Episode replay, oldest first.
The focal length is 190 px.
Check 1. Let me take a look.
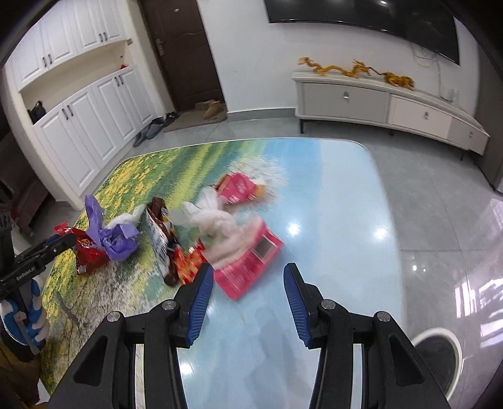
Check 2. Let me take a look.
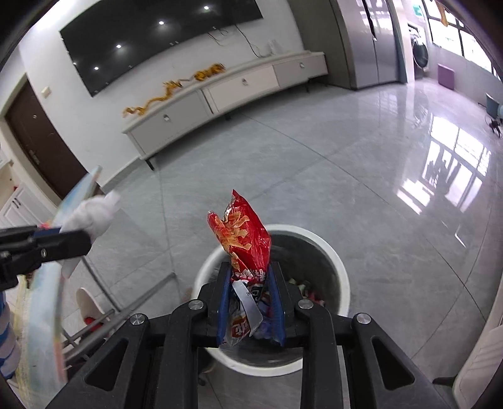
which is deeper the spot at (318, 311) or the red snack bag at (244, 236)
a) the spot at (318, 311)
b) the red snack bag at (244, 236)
b
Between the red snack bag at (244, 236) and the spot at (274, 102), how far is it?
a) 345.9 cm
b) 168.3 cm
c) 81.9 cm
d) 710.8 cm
b
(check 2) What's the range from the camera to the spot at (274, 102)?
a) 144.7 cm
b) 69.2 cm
a
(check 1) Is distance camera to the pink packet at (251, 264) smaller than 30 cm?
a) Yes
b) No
a
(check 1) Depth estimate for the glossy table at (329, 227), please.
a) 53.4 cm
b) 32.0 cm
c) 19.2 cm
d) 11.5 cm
c
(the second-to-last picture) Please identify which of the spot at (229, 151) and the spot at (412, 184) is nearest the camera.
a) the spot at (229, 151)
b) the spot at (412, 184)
a
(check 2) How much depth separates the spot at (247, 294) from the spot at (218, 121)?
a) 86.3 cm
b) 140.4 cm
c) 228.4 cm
b
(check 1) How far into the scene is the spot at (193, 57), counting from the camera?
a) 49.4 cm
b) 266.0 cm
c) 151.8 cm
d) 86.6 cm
c
